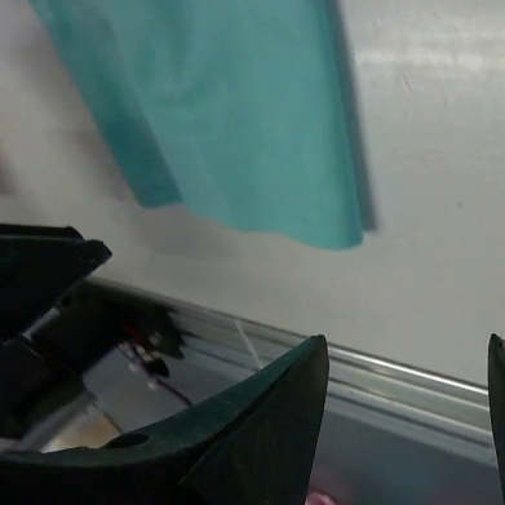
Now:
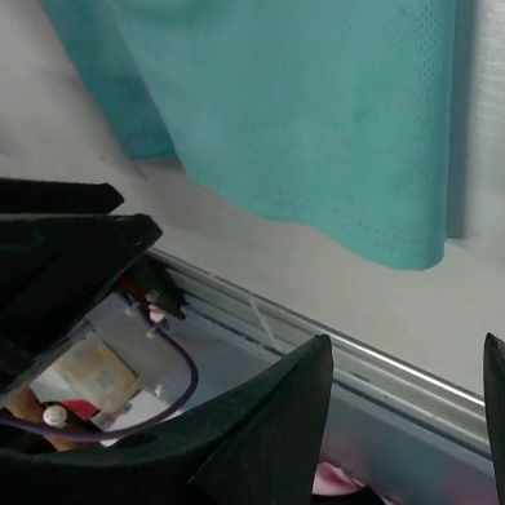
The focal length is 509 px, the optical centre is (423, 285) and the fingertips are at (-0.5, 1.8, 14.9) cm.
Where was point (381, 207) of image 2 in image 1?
[315, 206]
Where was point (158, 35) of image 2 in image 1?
[168, 113]
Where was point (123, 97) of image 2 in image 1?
[141, 159]
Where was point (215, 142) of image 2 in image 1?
[206, 182]
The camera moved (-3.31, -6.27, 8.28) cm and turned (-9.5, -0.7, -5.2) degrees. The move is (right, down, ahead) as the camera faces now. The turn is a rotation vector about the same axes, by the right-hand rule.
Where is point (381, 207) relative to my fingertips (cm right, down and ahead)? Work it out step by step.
Same point in image 1: (315, 206)
Lens distortion: small
Corrected for the turn = (315, 206) rotated by (9.5, 0.7, 5.2) degrees = (329, 107)
Shift in y = 107 - 207 = -100 px
Pixels from centre = 107 - 285 = -178 px
Depth = (focal length * move down - pixels from centre * move ahead) / shift = (509 * (-6.27) - (-178) * 8.28) / (-100) = (-3191.43 - (-1473.84)) / (-100) = -1717.59 / (-100) = 17.2 cm
Right of the camera = (x - centre x) * depth / focal length = (381 - 423) * 17.2 / 509 = -1.4 cm
Down from the camera = (y - centre y) * depth / focal length = (207 - 285) * 17.2 / 509 = -2.6 cm
Offset = (right, down, depth) - fingertips = (-1.4, -2.6, 17.2) - (-0.5, 1.8, 14.9) = (-0.9, -4.4, 2.3) cm
Between the fingers? no
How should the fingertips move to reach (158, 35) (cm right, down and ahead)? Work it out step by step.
Same point in image 1: (168, 113)
Lens distortion: small
Corrected for the turn = (168, 113) rotated by (9.5, 0.7, 5.2) degrees = (178, -11)
Shift in y = -11 - 35 = -46 px
Pixels from centre = -11 - 285 = -296 px
Depth = (focal length * move down - pixels from centre * move ahead) / shift = (509 * (-6.27) - (-296) * 8.28) / (-46) = (-3191.43 - (-2450.88)) / (-46) = -740.55 / (-46) = 16.1 cm
Right of the camera = (x - centre x) * depth / focal length = (158 - 423) * 16.1 / 509 = -8.4 cm
Down from the camera = (y - centre y) * depth / focal length = (35 - 285) * 16.1 / 509 = -7.9 cm
Offset = (right, down, depth) - fingertips = (-8.4, -7.9, 16.1) - (-0.5, 1.8, 14.9) = (-7.9, -9.7, 1.2) cm
Between the fingers? no
